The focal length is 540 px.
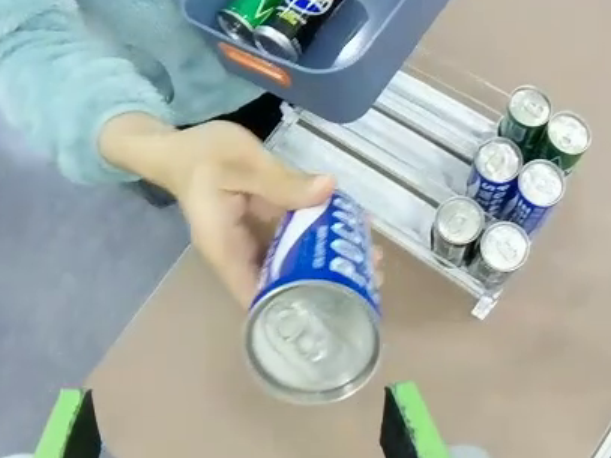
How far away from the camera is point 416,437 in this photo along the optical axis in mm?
118

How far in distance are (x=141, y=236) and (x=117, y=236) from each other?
91 millimetres

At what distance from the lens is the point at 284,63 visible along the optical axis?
42.9 cm

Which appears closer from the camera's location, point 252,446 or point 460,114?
point 252,446

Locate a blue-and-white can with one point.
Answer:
(314, 305)

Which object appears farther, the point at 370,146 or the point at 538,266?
the point at 370,146

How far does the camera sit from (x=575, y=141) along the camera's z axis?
0.54 m

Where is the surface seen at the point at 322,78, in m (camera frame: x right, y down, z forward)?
(0.015, -0.122, 0.429)

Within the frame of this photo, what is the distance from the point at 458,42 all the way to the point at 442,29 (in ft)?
0.11

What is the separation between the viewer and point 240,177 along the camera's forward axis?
1.076 feet

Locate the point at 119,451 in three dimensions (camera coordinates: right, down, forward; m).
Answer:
(-0.247, 0.304, 0.661)

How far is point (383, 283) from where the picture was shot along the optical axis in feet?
2.21

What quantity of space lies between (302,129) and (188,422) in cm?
42.7

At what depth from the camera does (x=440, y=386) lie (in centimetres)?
62.5

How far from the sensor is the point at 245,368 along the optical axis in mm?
670

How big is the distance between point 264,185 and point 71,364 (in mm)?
1582

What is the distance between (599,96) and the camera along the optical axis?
2.281 feet
